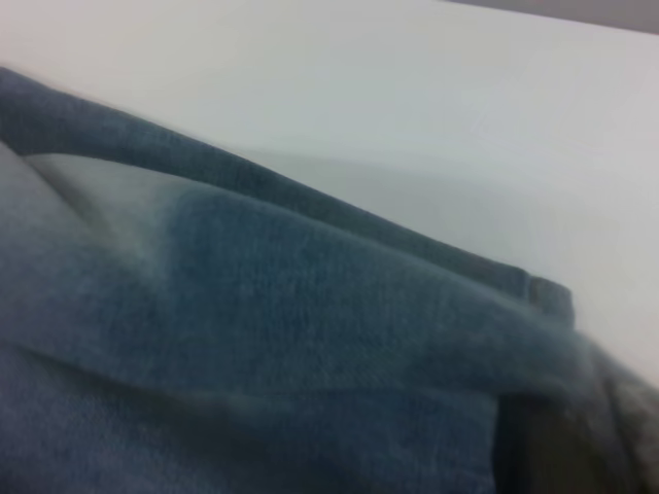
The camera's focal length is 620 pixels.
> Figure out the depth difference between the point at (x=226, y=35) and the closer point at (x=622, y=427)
Around 19.6 cm.
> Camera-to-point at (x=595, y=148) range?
Around 28.1 cm.
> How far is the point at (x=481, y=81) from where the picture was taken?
Around 29.5 cm.
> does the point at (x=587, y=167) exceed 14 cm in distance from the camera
Yes.
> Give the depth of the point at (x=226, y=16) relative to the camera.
Around 31.3 cm.
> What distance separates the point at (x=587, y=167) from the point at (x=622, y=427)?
Around 18.9 cm.
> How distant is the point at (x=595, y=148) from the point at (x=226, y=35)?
Around 18.2 cm.
